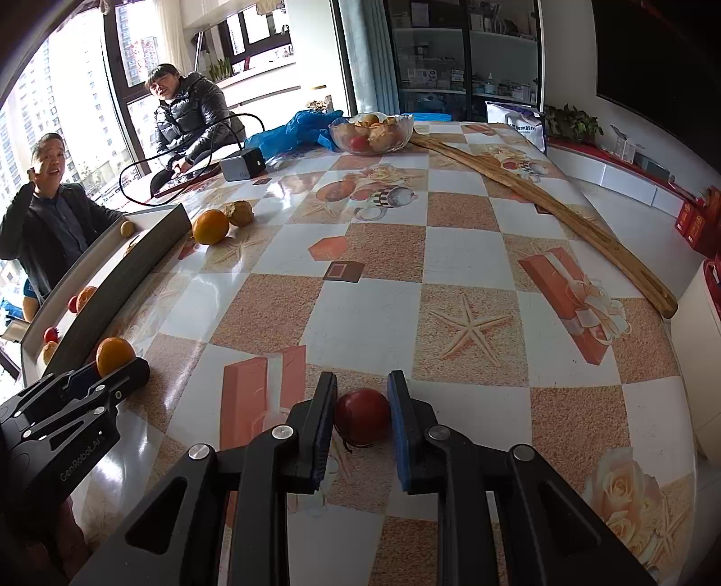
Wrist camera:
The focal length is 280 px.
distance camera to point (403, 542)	8.0 centimeters
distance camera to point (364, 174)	30.1 centimeters
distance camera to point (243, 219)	24.7 centimeters
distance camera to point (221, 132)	105.9 centimeters
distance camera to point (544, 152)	113.7 centimeters
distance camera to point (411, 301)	16.3 centimeters
